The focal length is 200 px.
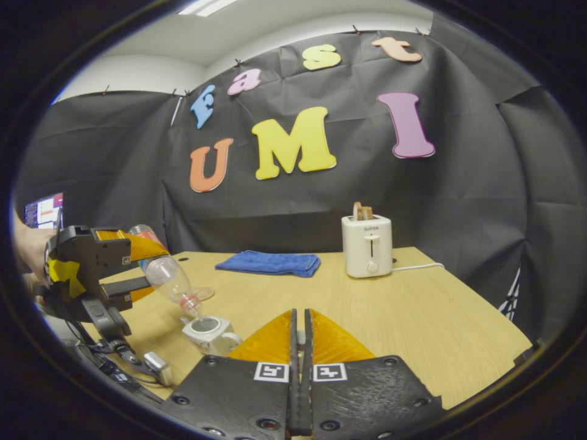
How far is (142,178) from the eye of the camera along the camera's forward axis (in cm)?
93.1

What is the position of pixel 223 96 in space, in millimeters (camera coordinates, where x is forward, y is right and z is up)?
(938, -456, 890)

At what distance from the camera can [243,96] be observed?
871 mm

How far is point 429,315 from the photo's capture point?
0.229 meters

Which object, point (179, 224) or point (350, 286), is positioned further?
point (179, 224)

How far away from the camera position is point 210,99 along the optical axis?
99.0cm

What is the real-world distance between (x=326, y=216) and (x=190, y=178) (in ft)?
2.700

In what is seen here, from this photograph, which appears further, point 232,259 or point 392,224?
point 232,259

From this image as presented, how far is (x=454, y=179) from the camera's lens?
0.465 m

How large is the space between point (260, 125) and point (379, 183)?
619mm

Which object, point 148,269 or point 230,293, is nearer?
point 148,269

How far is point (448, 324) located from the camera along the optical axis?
186 millimetres

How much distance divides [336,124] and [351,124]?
0.060 metres

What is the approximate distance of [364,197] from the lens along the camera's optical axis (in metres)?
0.636

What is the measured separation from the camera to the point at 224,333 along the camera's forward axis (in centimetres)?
19.3

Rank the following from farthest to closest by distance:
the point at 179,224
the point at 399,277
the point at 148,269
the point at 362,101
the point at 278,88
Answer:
the point at 179,224, the point at 278,88, the point at 362,101, the point at 399,277, the point at 148,269

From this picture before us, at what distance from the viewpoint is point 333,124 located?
2.141ft

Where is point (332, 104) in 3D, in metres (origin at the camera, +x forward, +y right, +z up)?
(0.649, 0.148, 0.537)

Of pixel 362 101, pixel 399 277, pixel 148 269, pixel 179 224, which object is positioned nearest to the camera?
pixel 148 269

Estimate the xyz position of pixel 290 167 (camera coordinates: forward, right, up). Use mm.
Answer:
(758, -15, 239)

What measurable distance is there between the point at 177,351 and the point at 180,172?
1.116 meters

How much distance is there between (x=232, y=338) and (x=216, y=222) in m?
0.783

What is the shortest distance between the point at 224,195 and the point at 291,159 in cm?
38.1
